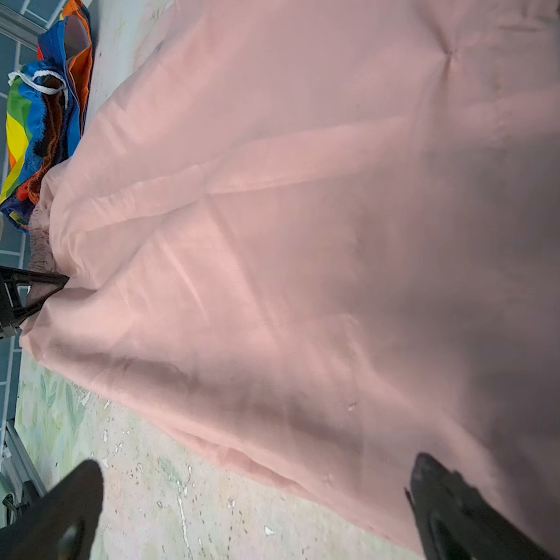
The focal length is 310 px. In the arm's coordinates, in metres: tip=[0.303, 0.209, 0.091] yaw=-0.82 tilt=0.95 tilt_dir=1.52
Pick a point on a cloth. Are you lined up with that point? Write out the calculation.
Cloth: at (329, 218)
Where the gripper would land, going straight down: (355, 426)
Offset right in the picture ≈ -0.007 m
Offset up in the picture ≈ 0.094 m
Picture right, in the arm's axes = (cos(yaw), sin(yaw)) = (cos(-0.82), sin(-0.82)) = (0.682, -0.731)
Picture up, in the arm's axes = (-sin(yaw), cos(yaw)) = (0.731, 0.682)
Move = offset right × picture right + offset up × picture up = -0.007 × (0.682, -0.731) + 0.094 × (0.731, 0.682) = (0.064, 0.069) m
New position = tip + move = (0.303, 0.209) + (0.064, 0.069) = (0.367, 0.278) m
Length of the move = √(0.064² + 0.069²) = 0.094 m
Lined up (within 0.02 m)? 0.094 ≥ 0.02, so no
